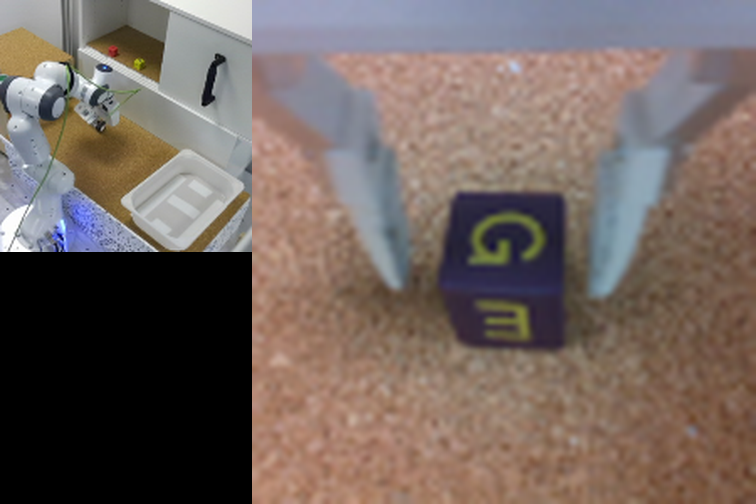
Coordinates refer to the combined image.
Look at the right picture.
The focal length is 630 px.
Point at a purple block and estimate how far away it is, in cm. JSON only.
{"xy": [501, 278], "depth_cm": 16.5}
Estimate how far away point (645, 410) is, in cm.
17.8
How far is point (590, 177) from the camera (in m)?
0.23
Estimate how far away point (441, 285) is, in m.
0.17
